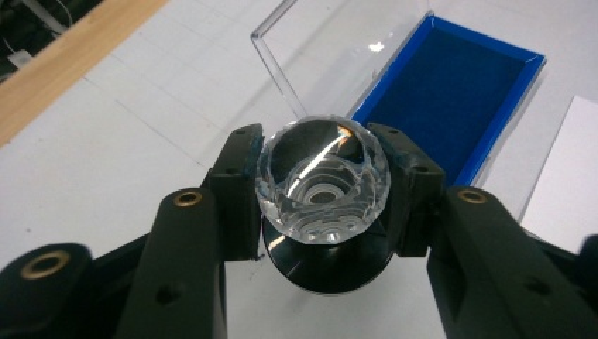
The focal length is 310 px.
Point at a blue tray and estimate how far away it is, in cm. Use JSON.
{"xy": [447, 93], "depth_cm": 19.9}
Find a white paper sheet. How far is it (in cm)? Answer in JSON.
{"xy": [562, 213], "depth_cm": 17.5}
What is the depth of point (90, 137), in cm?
24.1
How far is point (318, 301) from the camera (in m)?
0.173
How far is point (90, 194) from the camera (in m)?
0.220
